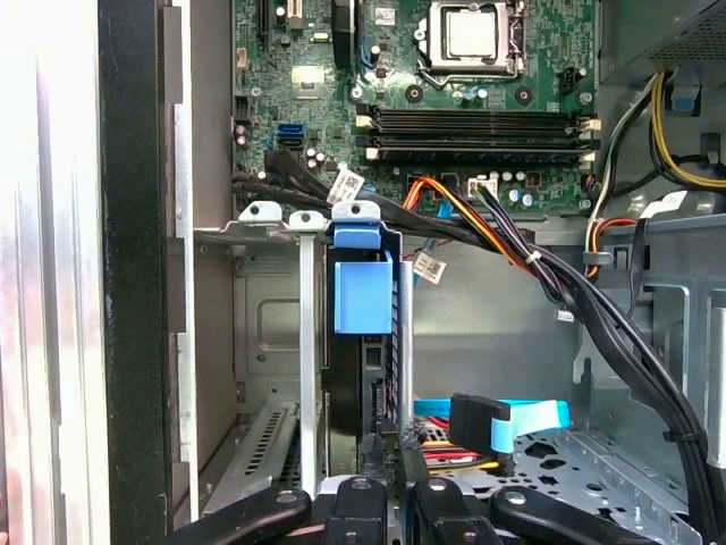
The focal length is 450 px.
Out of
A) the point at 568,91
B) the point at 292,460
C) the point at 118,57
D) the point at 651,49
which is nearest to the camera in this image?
the point at 118,57

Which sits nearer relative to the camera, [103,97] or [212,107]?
[103,97]

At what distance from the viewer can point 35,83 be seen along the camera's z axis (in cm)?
30.6

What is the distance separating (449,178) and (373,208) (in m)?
0.127

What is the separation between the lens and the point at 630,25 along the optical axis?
28.2cm

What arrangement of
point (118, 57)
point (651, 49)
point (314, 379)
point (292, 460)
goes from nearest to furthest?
point (118, 57), point (314, 379), point (292, 460), point (651, 49)

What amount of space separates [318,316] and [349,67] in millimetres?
201

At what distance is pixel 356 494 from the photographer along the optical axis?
10.9cm

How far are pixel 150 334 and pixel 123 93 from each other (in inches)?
3.01

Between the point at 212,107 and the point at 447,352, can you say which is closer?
the point at 212,107

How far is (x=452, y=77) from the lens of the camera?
0.301m

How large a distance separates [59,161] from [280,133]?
16.0 cm

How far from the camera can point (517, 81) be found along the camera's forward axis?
0.996 feet

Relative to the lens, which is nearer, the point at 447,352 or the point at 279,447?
the point at 279,447

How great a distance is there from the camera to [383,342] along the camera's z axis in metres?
0.169

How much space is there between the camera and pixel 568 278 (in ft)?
0.813

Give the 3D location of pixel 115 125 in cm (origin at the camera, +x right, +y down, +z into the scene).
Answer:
(-7.8, -4.8, 13.9)

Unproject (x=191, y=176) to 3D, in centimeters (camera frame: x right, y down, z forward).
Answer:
(-5.8, -3.4, 15.0)

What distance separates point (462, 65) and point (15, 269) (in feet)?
1.111

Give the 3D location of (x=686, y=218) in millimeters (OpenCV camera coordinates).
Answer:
(160, -29, 219)

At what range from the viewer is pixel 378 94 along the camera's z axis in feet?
0.978

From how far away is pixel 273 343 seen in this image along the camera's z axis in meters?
0.317

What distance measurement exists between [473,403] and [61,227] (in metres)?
0.315
